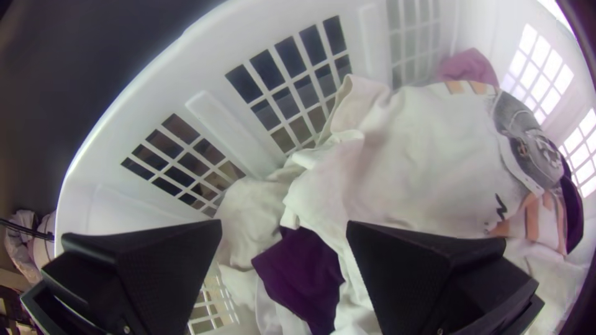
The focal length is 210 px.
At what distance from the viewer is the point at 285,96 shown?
0.178m

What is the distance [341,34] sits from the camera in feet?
0.468

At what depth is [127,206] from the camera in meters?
0.184

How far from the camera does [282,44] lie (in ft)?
0.447

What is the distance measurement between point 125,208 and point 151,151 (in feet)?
0.271

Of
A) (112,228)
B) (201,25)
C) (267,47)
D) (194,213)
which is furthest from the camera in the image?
(194,213)

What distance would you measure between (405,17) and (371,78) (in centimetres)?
7.6

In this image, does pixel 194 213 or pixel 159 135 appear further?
pixel 194 213

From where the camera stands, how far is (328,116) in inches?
8.26

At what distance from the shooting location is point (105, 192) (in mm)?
163

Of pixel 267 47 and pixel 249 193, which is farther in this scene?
pixel 249 193

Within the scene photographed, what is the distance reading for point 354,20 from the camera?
0.133 metres

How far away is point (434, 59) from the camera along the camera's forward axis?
18.2 centimetres

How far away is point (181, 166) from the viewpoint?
18.9cm

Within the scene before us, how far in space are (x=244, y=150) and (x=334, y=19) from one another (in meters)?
0.144

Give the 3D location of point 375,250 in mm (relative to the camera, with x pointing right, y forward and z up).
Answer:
(38, 78, -33)

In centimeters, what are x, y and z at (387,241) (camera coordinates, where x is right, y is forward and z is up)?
(3.9, 7.0, -2.6)

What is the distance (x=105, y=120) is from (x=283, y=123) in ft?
0.528

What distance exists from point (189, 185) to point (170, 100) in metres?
0.102

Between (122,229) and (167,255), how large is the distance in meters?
0.183

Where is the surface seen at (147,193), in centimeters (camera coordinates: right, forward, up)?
(-14.2, 19.1, -2.3)

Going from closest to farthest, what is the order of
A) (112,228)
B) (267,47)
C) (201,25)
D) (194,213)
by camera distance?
1. (201,25)
2. (267,47)
3. (112,228)
4. (194,213)

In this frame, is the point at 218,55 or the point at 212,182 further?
the point at 212,182
